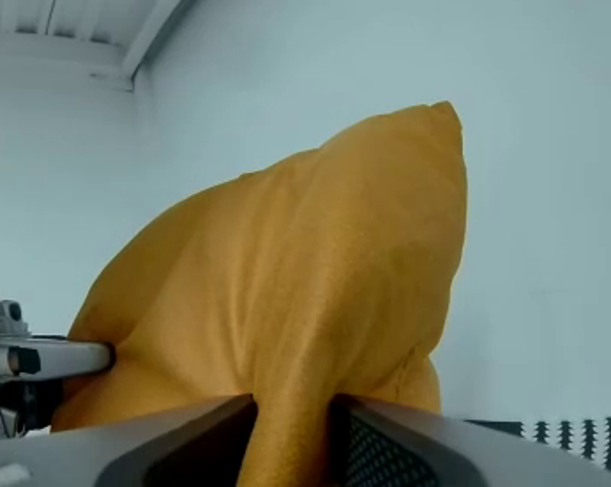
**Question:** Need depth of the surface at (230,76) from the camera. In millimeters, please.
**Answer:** 1040 mm

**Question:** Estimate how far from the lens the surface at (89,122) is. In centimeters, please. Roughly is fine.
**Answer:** 123 cm

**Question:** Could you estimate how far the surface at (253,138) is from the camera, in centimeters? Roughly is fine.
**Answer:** 100 cm

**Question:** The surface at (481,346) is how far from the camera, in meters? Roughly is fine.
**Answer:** 0.61 m

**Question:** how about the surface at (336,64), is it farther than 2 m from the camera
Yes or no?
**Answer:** no

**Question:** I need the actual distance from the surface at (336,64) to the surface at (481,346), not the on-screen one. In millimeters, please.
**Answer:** 925 mm

